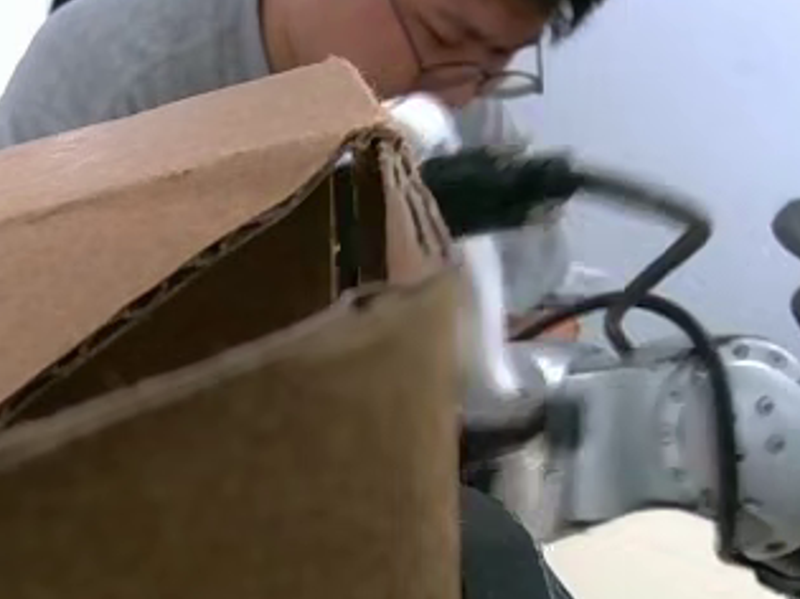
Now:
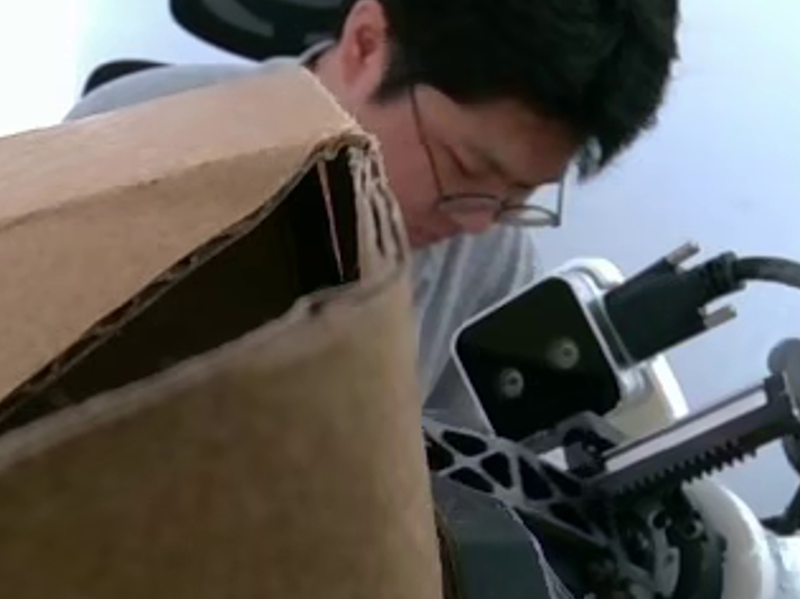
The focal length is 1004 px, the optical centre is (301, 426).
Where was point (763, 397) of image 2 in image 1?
moved
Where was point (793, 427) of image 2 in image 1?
moved
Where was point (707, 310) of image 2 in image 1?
moved
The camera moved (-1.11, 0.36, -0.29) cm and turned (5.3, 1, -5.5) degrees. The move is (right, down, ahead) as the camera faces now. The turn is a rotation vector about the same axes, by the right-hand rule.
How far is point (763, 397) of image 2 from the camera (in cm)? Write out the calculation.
Match in image 1: it moved, so can't triangulate
Estimated depth ≈ 21.8 cm
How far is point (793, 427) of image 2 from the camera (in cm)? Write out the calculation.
Match in image 1: it moved, so can't triangulate
Estimated depth ≈ 21.6 cm
